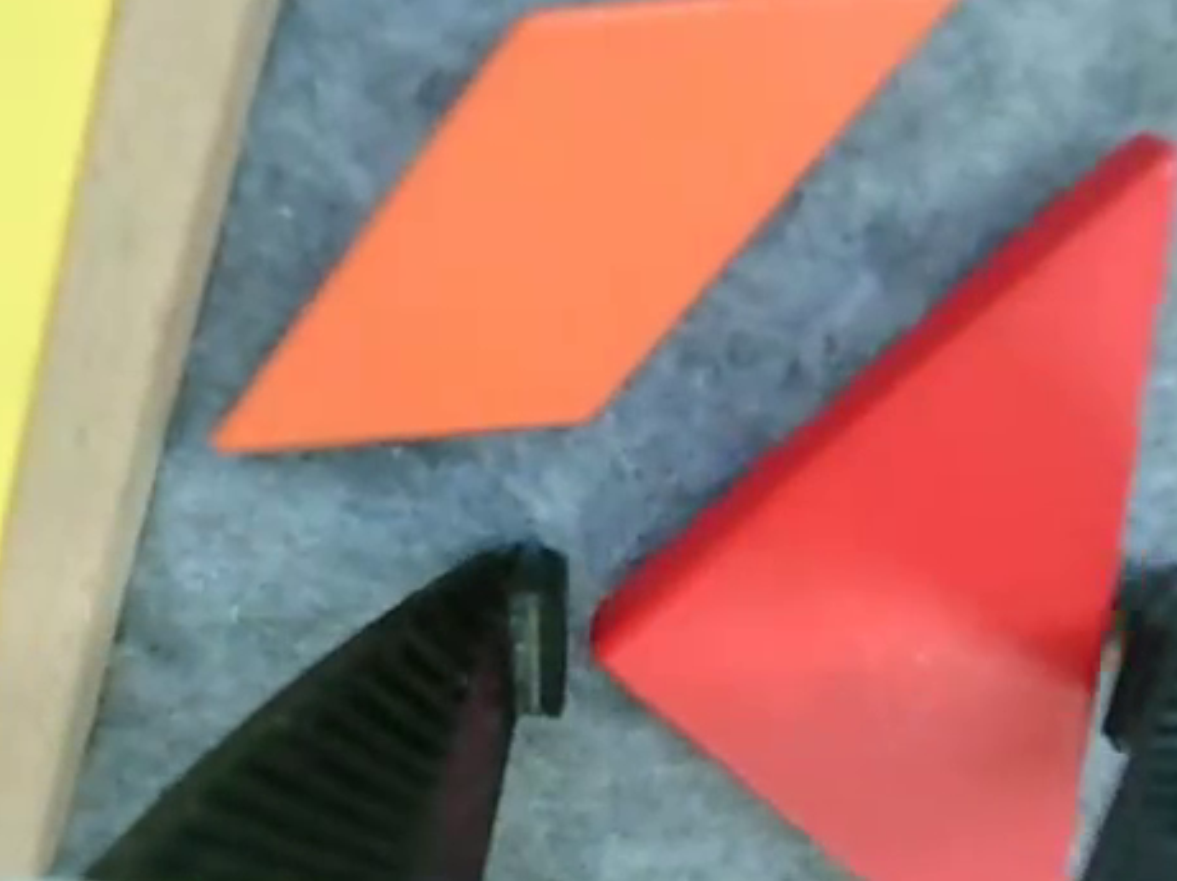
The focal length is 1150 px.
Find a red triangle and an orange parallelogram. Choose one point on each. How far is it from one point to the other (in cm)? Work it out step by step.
Red triangle: at (943, 550), depth ≈ 10.5 cm
Orange parallelogram: at (588, 220), depth ≈ 9.4 cm
Gap across the image ≈ 4.3 cm
Depth gap = 10.5 - 9.4 = 1.1 cm
Straight-line distance = √(gap across the image² + depth gap²) = √(4.3² + 1.1²) = 4.4 cm
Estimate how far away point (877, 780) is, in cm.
11.4
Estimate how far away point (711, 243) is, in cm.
9.5
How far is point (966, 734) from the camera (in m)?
0.11
